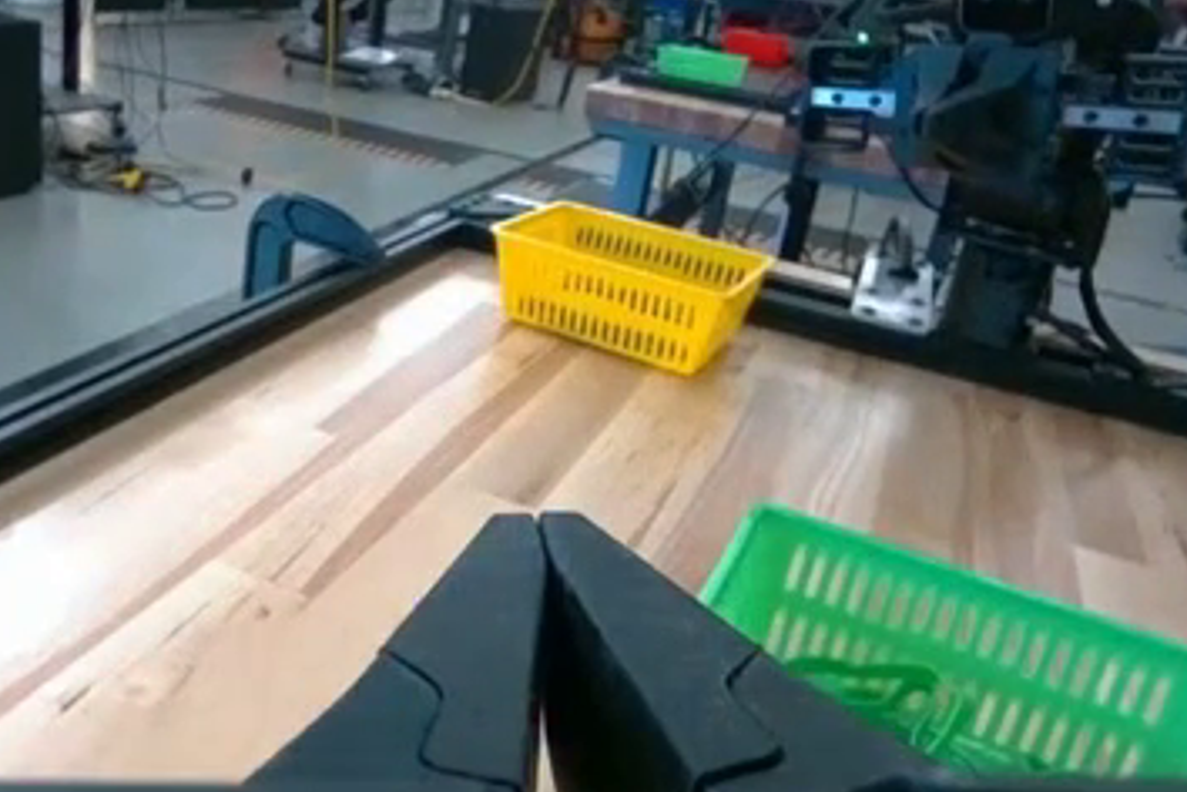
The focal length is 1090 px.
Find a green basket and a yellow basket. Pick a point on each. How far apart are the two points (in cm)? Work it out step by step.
Green basket: pixel (1017, 686), depth ≈ 34.1 cm
Yellow basket: pixel (622, 283), depth ≈ 62.8 cm
Difference across the image ≈ 17.2 cm
Depth difference = 62.8 − 34.1 = 28.7 cm
Distance = √(difference across the image² + depth difference²) = √(17.2² + 28.7²) = 33.5 cm
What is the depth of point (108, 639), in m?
0.354
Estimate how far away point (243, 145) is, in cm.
483.4
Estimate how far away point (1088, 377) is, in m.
0.669
